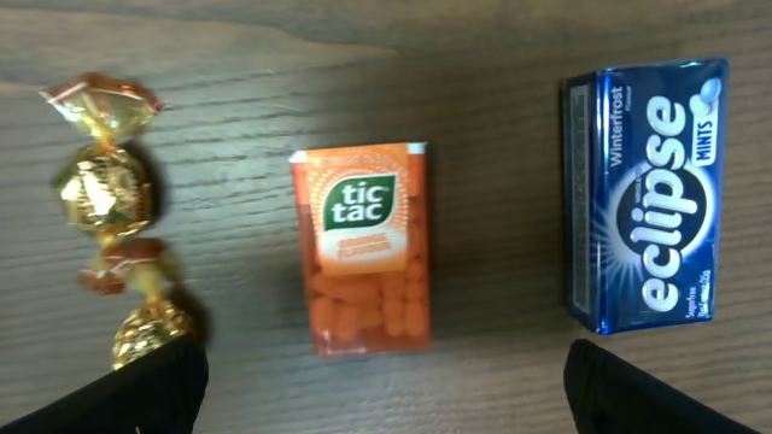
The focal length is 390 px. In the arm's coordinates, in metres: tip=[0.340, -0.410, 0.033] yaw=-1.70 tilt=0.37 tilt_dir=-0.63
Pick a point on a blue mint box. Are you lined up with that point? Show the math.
Blue mint box: at (649, 193)
Where the gripper would land: (369, 326)
Gap right in the image ≈ 0.078 m
Gap up in the image ≈ 0.040 m
Image right, in the arm's axes = (cos(yaw), sin(yaw)) = (cos(-1.70), sin(-1.70)) = (-0.129, -0.992)
Image up, in the arm's axes = (-sin(yaw), cos(yaw)) = (0.992, -0.129)
Move = gap right * image right + gap up * image up = 0.078 * (-0.129, -0.992) + 0.040 * (0.992, -0.129) = (0.030, -0.083) m
New position = tip + move = (0.340, -0.410) + (0.030, -0.083) = (0.370, -0.493) m
Distance to move = sqrt(0.030^2 + (-0.083)^2) = 0.088 m
Lined up (within 0.02 m)? 0.088 >= 0.02, so no
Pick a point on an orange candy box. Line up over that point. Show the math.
Orange candy box: at (361, 251)
Where the gripper would land: (369, 326)
Gap right in the image ≈ -0.002 m
Gap up in the image ≈ 0.024 m
Image right, in the arm's axes = (cos(yaw), sin(yaw)) = (cos(-1.70), sin(-1.70)) = (-0.129, -0.992)
Image up, in the arm's axes = (-sin(yaw), cos(yaw)) = (0.992, -0.129)
Move = gap right * image right + gap up * image up = -0.002 * (-0.129, -0.992) + 0.024 * (0.992, -0.129) = (0.024, -0.001) m
New position = tip + move = (0.340, -0.410) + (0.024, -0.001) = (0.364, -0.411) m
Distance to move = sqrt(0.024^2 + (-0.001)^2) = 0.024 m
Lined up before the move (within 0.02 m)? 0.024 >= 0.02, so no
